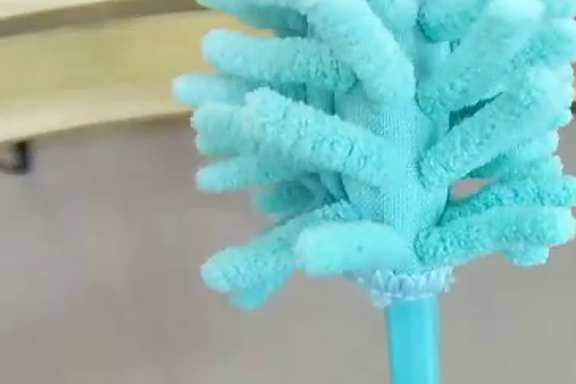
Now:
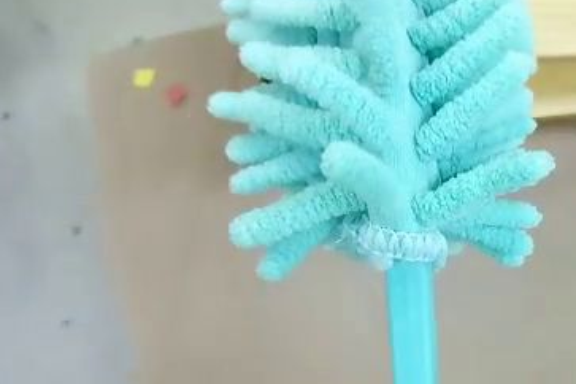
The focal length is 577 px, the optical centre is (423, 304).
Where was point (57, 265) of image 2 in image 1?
out of view
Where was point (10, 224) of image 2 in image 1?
out of view
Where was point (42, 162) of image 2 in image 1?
out of view
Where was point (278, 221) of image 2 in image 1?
moved
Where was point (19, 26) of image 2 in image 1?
out of view
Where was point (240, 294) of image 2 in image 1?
out of view
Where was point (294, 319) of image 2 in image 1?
[36, 363]
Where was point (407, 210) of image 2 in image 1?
moved
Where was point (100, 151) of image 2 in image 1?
out of view
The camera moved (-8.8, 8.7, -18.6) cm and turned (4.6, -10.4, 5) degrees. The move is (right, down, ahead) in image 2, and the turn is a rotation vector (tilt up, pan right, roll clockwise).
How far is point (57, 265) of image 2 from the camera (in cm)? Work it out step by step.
Same point in image 1: out of view, so can't triangulate
Depth ≈ 132.1 cm
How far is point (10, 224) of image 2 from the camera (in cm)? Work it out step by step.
Same point in image 1: out of view, so can't triangulate
Depth ≈ 127.9 cm
